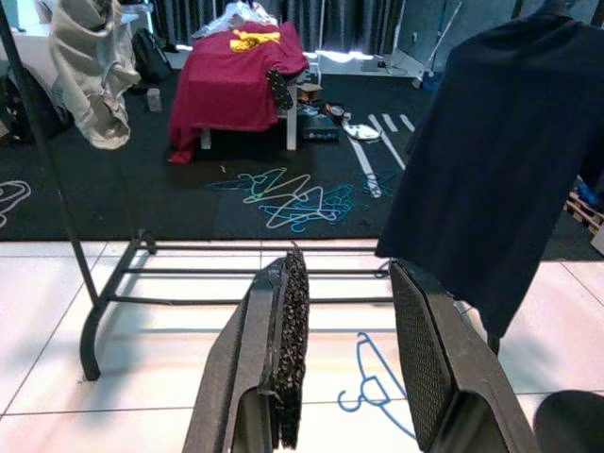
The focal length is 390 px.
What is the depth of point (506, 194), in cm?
71.5
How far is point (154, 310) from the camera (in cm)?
104.6
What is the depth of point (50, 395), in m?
0.84
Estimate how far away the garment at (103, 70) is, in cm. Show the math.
True span ≈ 12.4 cm
Endpoints: (58, 80), (133, 64)
Apparent span = √((133 - 58)² + (80 - 64)²) = 77 px
Distance from the camera = focal length × true span / apparent span = 390 × 12.4 / 77 = 62.8 cm
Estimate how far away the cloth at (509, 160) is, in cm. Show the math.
True span ≈ 28.0 cm
Endpoints: (427, 116), (568, 191)
Apparent span = √((568 - 427)² + (191 - 116)²) = 160 px
Distance from the camera = focal length × true span / apparent span = 390 × 28.0 / 160 = 68.2 cm
